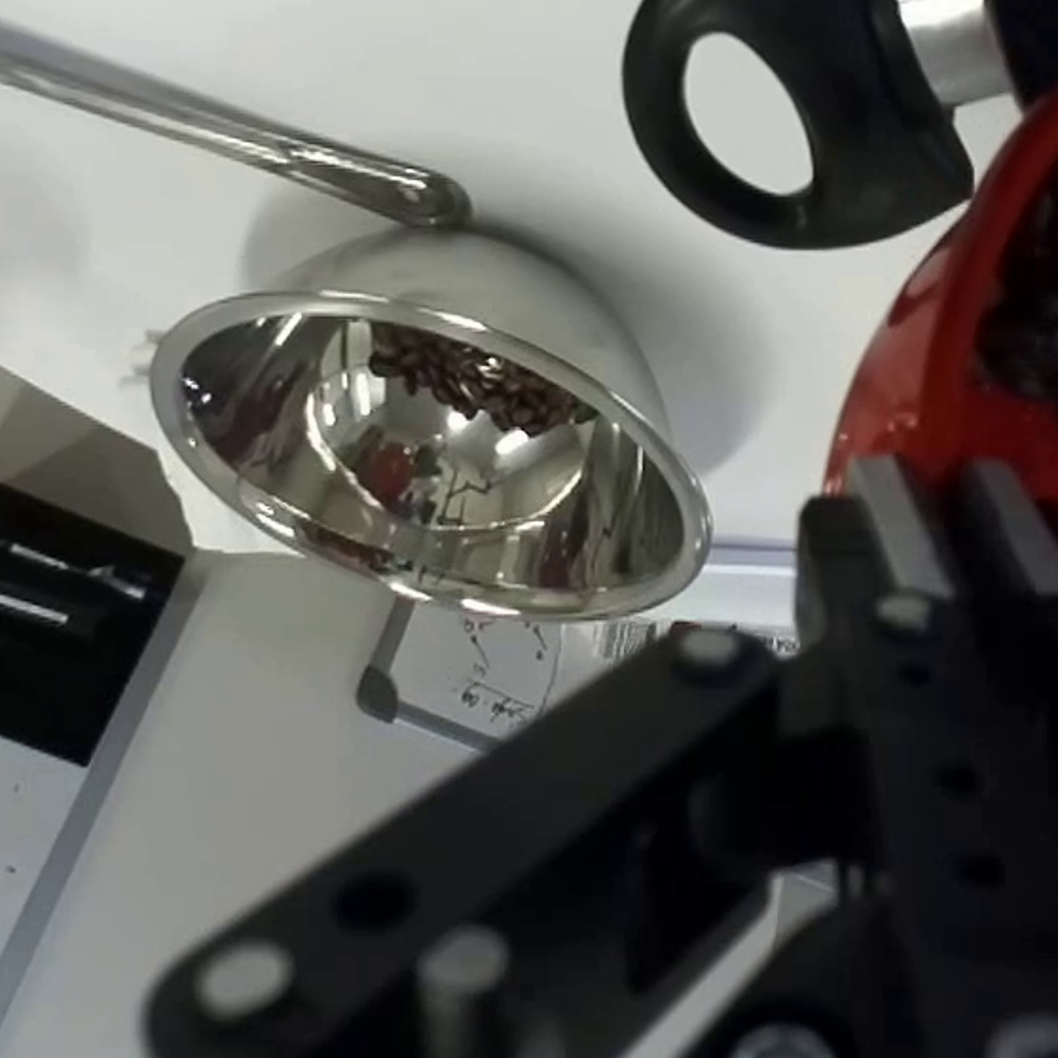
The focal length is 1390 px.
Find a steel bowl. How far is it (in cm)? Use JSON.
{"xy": [507, 520], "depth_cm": 53.9}
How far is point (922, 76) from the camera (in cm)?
26.4
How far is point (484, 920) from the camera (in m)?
0.09
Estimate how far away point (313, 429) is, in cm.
51.9
